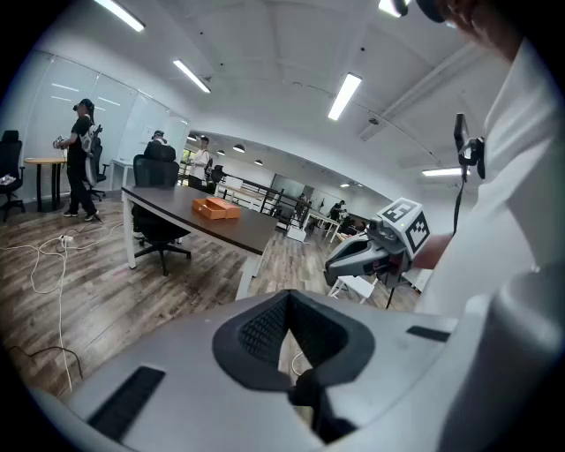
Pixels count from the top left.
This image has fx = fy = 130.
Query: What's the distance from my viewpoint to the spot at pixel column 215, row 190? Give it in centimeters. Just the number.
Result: 295.1
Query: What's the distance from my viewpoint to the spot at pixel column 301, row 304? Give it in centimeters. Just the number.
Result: 8.9
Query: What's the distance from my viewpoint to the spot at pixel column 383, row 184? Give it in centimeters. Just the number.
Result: 352.3
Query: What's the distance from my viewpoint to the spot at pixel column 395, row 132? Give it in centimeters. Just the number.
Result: 262.5
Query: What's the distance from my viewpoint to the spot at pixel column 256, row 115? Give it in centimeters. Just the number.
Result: 314.2
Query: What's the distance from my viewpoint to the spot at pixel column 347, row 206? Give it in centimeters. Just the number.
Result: 504.1
